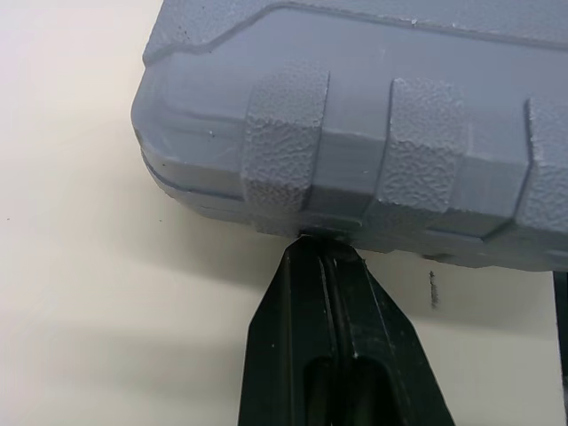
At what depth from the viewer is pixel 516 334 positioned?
0.097 metres

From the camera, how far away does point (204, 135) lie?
61mm

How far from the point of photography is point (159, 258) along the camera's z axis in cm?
9.8

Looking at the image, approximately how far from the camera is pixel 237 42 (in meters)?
0.063

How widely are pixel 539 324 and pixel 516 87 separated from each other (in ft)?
0.239

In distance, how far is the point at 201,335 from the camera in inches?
3.60

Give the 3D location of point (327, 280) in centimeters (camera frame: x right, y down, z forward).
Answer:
(0.8, 1.4, 7.2)

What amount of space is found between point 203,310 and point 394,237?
54mm

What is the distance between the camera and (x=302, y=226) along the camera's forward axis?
0.078 m

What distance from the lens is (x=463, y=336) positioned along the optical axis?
0.096m

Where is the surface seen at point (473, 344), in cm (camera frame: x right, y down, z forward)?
(5.1, 3.6, 9.5)

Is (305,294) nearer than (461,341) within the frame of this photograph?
Yes

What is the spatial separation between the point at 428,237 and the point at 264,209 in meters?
0.033

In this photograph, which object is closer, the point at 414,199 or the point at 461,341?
the point at 414,199

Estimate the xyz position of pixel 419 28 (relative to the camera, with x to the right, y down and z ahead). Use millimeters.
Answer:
(25, -34, 64)

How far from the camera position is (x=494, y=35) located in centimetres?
6.4

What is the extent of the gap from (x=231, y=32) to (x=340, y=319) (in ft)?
0.183

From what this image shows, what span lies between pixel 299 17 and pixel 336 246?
4.7 cm

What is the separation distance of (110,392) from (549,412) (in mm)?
114

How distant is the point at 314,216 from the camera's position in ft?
0.227

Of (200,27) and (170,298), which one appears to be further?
(170,298)
